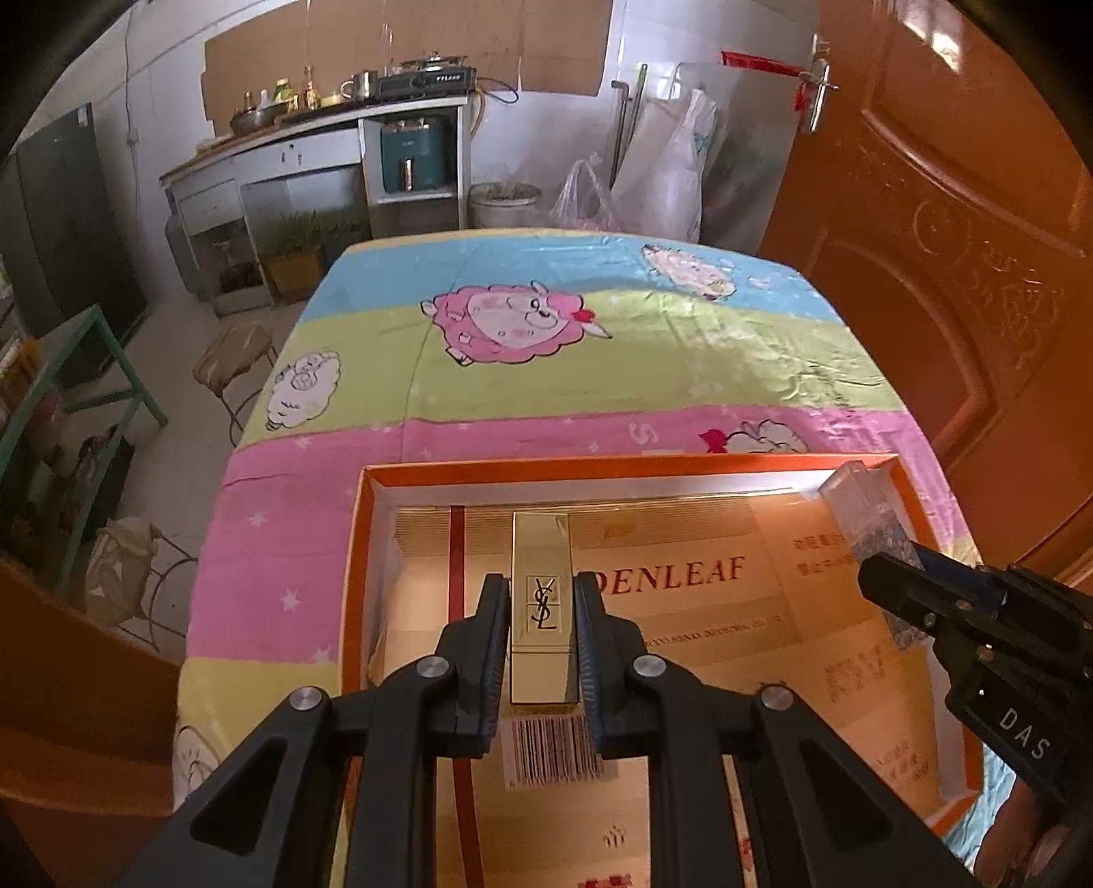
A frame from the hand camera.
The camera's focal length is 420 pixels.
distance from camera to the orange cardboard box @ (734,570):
7.1 inches
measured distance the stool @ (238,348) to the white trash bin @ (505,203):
40.8 inches
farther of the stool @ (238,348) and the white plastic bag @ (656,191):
the white plastic bag
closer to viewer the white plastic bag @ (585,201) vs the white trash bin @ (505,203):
the white plastic bag
